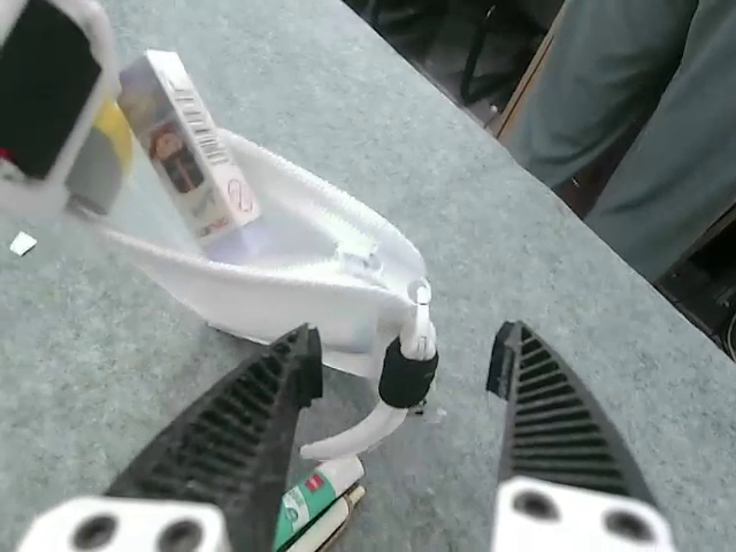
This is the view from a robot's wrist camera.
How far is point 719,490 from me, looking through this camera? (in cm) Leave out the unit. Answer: 35.4
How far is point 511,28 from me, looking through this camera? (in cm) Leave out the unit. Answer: 167.6
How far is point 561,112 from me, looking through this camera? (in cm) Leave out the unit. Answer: 77.7
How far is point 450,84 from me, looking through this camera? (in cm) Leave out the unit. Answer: 156.5
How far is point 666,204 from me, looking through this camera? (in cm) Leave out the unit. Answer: 70.7
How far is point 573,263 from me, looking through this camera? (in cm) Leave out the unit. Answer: 44.6
